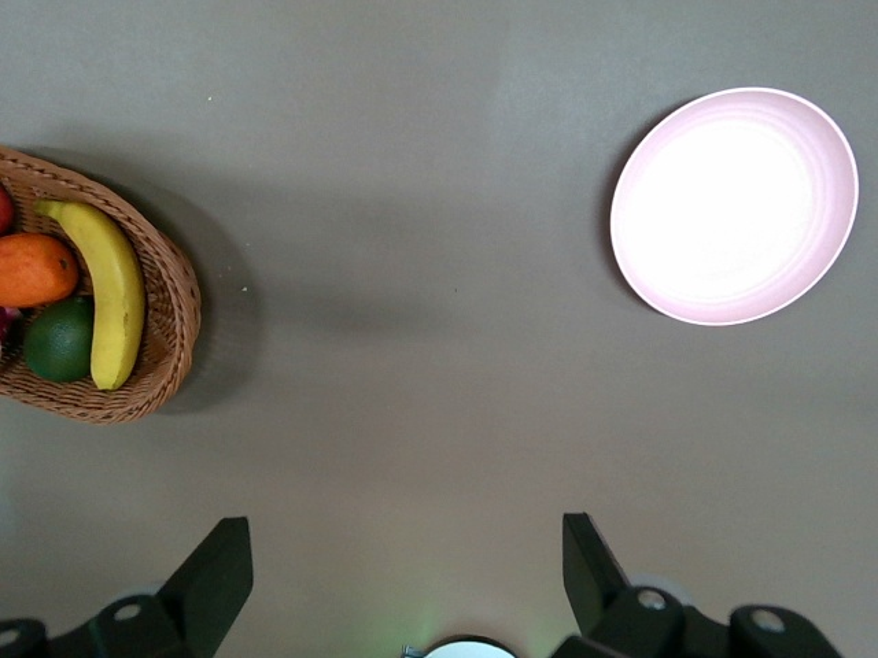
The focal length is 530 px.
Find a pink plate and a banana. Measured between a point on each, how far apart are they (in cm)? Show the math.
Pink plate: pixel (734, 206), depth ≈ 45.8 cm
Banana: pixel (110, 295), depth ≈ 49.5 cm
Gap across the image ≈ 57.1 cm
Depth gap = 49.5 − 45.8 = 3.7 cm
Total distance = √(gap across the image² + depth gap²) = √(57.1² + 3.7²) = 57.2 cm
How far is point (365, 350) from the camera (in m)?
0.544
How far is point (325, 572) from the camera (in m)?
0.639
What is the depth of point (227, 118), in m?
0.487
